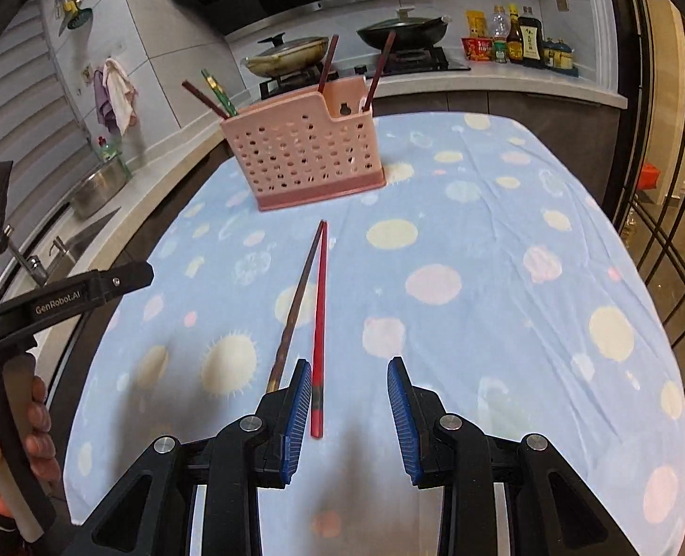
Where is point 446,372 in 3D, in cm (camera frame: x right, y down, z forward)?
(7.3, 6.6, 18.9)

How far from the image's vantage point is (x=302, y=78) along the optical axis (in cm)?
89.6

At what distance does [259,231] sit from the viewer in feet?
1.214

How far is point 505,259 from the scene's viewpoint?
0.791 feet

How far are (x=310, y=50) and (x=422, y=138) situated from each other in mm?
671

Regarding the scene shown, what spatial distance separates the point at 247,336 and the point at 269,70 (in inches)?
37.97

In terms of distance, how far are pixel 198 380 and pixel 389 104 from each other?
30.73 inches

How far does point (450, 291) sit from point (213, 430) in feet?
0.751

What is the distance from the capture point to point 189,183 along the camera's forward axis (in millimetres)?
664

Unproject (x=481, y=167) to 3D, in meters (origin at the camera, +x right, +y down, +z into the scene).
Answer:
(0.195, -0.160, 0.359)

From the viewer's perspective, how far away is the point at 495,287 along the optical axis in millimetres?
225

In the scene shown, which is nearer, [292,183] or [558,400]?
[558,400]

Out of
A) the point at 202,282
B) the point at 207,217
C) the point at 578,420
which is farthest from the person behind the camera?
the point at 207,217

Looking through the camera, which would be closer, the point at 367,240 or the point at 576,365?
the point at 576,365

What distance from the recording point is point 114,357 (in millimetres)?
287

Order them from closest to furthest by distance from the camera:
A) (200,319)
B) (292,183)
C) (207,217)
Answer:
1. (200,319)
2. (292,183)
3. (207,217)

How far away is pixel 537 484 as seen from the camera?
1.77 inches

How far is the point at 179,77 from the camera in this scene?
72.9 centimetres

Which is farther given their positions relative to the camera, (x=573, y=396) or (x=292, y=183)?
(x=292, y=183)

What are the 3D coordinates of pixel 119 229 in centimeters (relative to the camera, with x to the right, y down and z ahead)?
(-44.1, -10.4, 44.9)

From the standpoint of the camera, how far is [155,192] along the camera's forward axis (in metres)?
0.546

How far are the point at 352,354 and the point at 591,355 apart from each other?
0.195m

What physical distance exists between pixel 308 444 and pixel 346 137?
319mm
